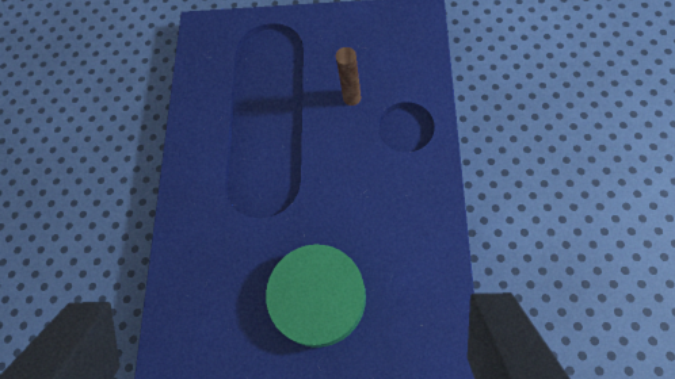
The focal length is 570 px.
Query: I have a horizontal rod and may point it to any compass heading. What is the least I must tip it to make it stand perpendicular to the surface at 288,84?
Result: 90 degrees
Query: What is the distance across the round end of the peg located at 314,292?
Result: 4cm
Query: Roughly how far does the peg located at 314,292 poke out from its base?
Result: 1cm
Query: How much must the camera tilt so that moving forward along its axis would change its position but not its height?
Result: 69 degrees
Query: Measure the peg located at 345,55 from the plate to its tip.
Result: 4cm
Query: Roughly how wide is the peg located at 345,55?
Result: 1cm
